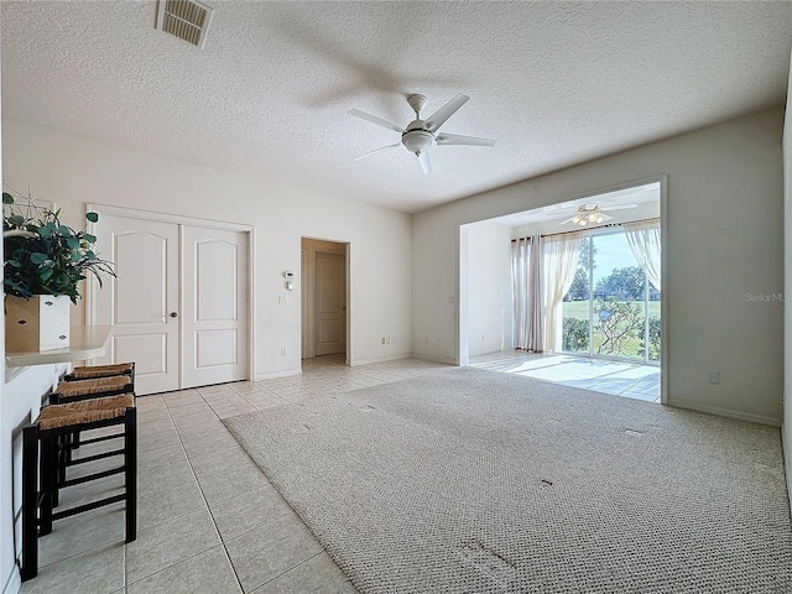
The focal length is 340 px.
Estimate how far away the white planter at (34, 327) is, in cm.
139.6
